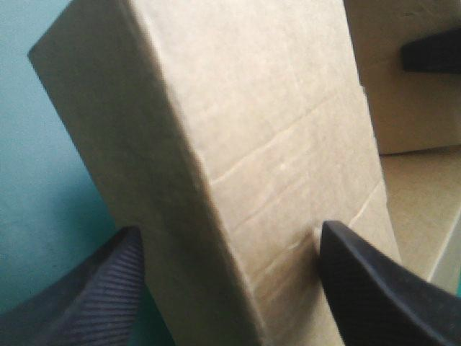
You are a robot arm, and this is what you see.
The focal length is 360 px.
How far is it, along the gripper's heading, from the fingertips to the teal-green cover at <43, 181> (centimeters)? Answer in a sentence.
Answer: Moving straight along its axis, the tool tip reaches the level of the teal-green cover at <43, 181> after 17.5 centimeters.
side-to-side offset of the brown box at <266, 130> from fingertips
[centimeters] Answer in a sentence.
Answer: The left-right offset of the brown box at <266, 130> with respect to the end effector is 1.1 centimeters right.
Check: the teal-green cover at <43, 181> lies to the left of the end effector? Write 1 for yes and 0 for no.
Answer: 1
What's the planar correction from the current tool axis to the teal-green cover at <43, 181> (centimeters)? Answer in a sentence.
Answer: Aligning the claw with the teal-green cover at <43, 181> in the gripper's frame takes 15.5 centimeters left and 5.5 centimeters down.
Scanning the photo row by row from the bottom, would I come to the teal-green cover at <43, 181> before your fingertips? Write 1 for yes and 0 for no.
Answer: 0.
